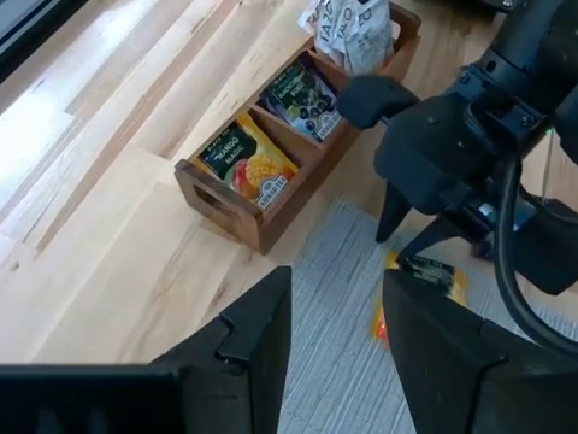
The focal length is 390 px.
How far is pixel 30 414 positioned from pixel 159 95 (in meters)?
0.374

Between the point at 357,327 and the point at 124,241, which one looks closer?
the point at 357,327

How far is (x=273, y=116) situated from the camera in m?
0.309

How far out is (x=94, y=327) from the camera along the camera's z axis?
28.0 centimetres

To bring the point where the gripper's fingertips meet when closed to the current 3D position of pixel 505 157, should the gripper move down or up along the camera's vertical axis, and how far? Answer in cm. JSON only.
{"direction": "up", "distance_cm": 5.1}

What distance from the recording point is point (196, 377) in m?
0.035

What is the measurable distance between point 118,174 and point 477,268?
30.5 centimetres

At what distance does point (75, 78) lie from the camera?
378 millimetres

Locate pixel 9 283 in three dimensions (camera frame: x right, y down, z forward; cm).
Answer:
(-20.3, 4.9, 29.2)

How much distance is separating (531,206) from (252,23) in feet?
1.105

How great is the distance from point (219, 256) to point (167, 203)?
64 mm

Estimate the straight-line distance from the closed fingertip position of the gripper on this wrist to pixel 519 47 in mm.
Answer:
166

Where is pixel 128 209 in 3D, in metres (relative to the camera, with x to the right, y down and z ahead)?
(-0.129, -0.006, 0.321)

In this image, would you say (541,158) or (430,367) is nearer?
(430,367)

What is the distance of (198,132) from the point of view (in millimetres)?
356

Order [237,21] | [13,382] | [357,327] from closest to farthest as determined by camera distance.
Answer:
[13,382] → [357,327] → [237,21]

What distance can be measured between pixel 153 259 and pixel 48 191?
0.109 meters

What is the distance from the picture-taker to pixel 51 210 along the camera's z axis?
31.8cm

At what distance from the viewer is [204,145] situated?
292 mm

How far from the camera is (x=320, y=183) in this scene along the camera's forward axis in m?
0.329

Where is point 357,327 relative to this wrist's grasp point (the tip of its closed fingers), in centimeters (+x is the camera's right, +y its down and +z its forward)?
(3.4, 6.0, 17.2)

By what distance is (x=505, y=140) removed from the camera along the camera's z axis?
0.196 m

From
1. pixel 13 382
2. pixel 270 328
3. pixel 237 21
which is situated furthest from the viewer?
pixel 237 21

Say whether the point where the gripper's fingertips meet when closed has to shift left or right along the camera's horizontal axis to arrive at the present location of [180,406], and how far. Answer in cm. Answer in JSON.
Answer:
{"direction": "left", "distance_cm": 2.6}

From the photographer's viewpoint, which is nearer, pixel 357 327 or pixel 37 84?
pixel 357 327

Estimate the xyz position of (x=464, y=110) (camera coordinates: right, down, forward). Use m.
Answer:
(0.094, -0.057, 0.204)

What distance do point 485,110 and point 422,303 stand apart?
162 millimetres
